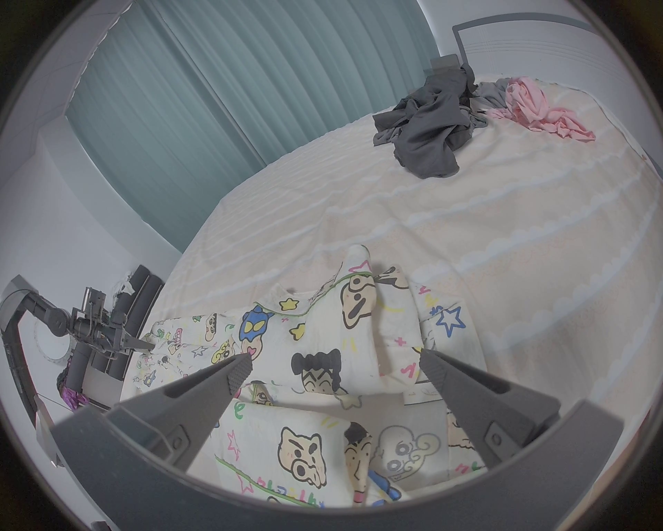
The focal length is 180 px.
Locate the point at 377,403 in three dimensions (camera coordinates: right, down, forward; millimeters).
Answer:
(34, 100, 109)

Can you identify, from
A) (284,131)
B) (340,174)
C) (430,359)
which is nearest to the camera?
(430,359)

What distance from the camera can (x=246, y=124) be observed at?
1.081 meters

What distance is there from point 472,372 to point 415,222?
0.177 metres

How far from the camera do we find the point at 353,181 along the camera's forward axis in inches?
13.30

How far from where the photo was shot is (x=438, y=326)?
123 millimetres

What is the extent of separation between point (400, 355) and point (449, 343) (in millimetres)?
42

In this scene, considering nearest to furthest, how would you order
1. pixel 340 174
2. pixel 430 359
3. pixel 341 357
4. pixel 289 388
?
pixel 430 359 → pixel 341 357 → pixel 289 388 → pixel 340 174

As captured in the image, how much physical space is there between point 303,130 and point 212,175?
3.026 feet

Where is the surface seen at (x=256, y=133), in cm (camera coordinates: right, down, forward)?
(-58.6, -104.1, 115.1)

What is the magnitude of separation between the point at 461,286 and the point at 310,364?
139 mm

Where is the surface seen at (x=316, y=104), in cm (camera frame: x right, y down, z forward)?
(-10.7, -118.6, 104.0)

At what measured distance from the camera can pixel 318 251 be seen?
0.244 metres

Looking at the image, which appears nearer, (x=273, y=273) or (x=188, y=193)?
(x=273, y=273)

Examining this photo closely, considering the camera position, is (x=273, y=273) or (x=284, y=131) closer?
(x=273, y=273)

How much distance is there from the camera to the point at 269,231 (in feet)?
1.212

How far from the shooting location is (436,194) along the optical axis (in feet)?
0.683

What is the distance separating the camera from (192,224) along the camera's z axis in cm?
172.0

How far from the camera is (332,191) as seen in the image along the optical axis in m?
0.352

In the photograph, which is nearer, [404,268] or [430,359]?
[430,359]

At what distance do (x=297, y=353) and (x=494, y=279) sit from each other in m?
0.174

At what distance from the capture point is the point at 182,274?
0.527 metres

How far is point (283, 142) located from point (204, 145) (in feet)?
2.304
